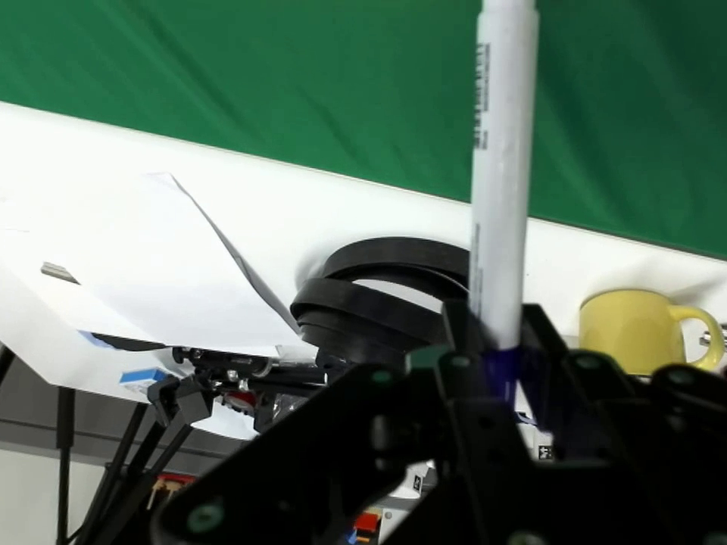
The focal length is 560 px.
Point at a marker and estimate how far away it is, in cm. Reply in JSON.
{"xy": [502, 166], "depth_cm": 13.7}
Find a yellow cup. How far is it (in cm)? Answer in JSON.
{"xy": [628, 333], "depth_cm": 45.6}
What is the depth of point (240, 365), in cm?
74.0
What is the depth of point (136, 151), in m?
0.431
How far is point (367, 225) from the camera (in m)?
0.470
